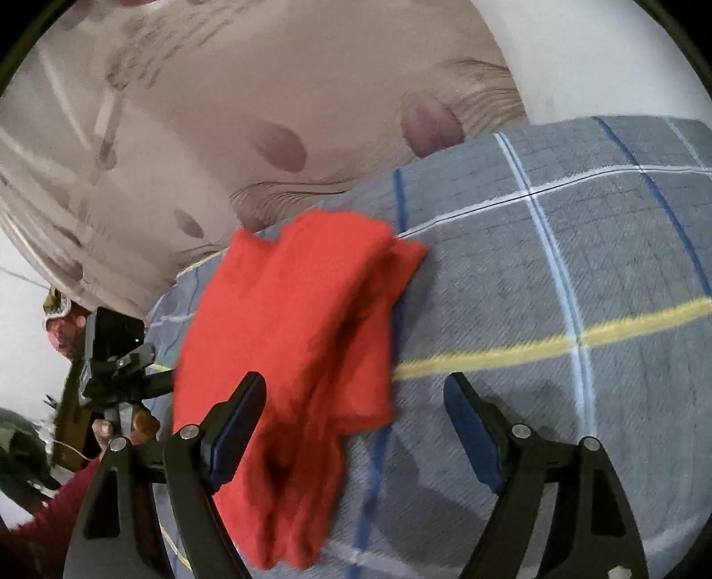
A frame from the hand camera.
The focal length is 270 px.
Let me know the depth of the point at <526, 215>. The point at <526, 215> sits about 16.4cm away.
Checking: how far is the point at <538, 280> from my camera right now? Approximately 13.9cm.
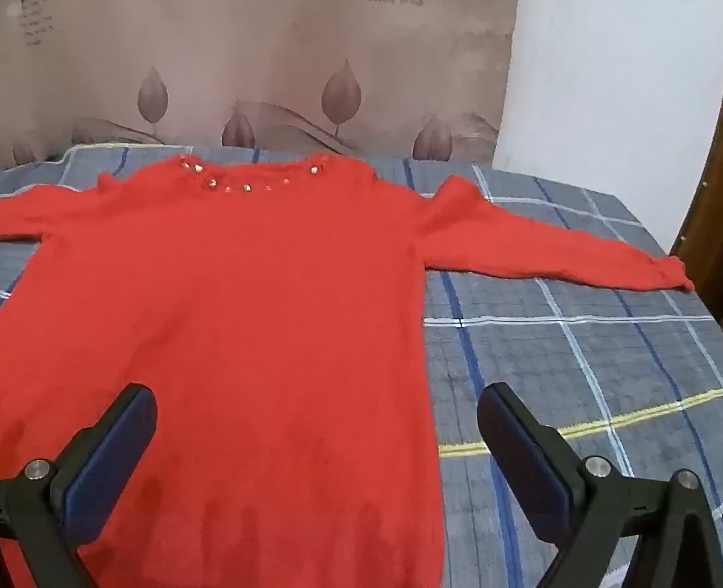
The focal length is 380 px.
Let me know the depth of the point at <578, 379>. The point at <578, 379> sits about 22.4cm away.
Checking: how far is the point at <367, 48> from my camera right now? Approximately 42.8cm.
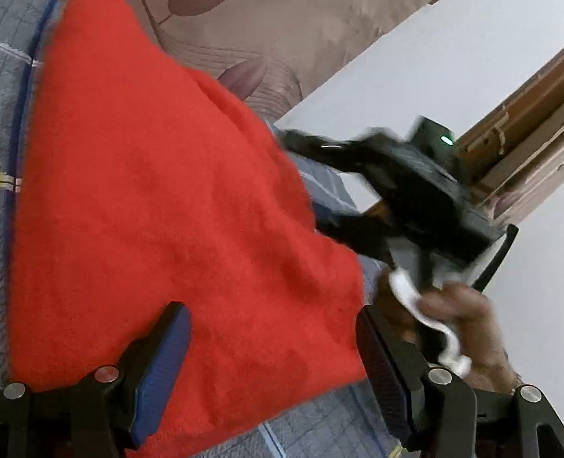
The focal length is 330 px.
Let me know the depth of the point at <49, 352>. The point at <49, 352> sits about 7.4cm away.
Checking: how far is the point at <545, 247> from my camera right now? Approximately 113.0cm.
